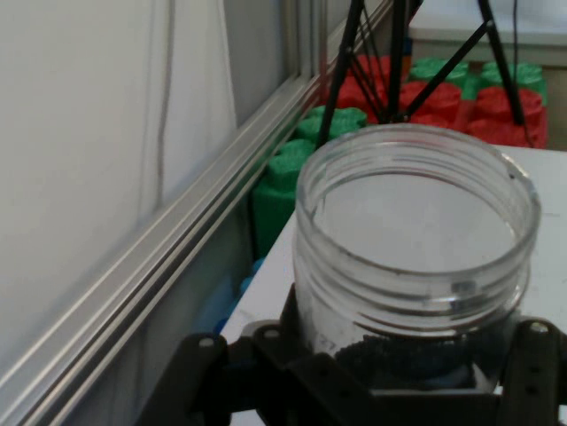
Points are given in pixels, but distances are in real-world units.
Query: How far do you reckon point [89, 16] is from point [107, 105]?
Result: 10.0cm
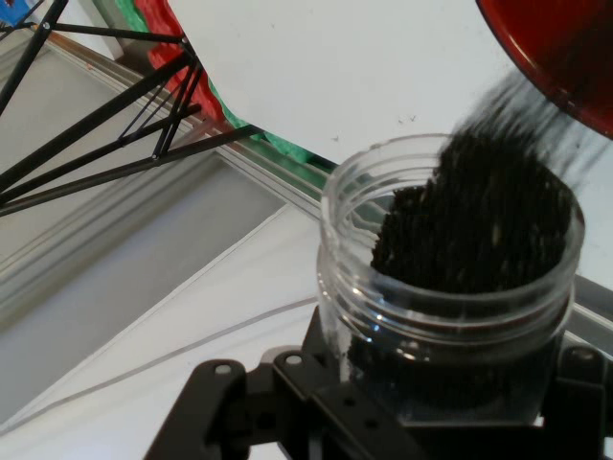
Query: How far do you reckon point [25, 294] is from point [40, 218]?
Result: 22.9cm
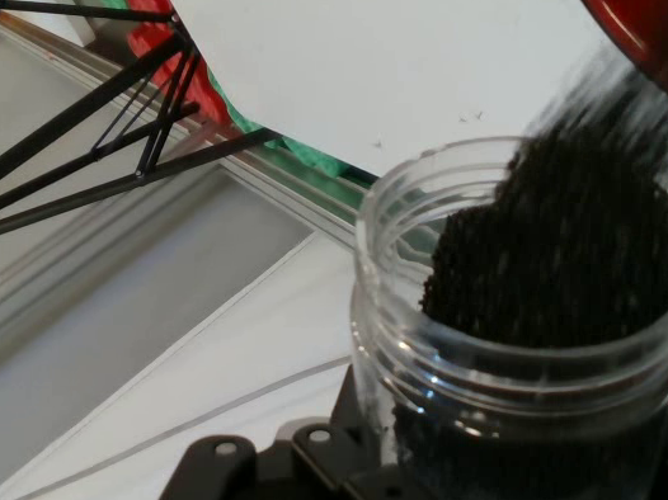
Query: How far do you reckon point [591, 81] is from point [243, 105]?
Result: 51.1cm
